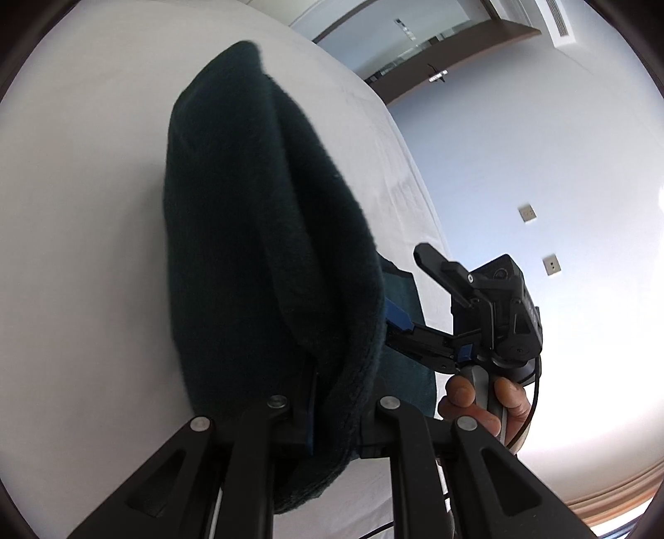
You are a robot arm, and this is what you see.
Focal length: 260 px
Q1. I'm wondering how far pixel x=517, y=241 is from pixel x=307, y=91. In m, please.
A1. 1.308 metres

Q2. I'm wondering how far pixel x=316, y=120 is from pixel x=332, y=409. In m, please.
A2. 0.490 metres

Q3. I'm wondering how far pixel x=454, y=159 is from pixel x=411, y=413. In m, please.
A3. 1.830 metres

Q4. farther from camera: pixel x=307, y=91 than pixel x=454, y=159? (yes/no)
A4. no

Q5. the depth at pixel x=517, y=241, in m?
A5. 1.141 metres

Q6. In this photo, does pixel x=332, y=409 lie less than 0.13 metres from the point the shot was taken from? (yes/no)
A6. yes

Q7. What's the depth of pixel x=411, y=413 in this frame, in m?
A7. 0.070 metres

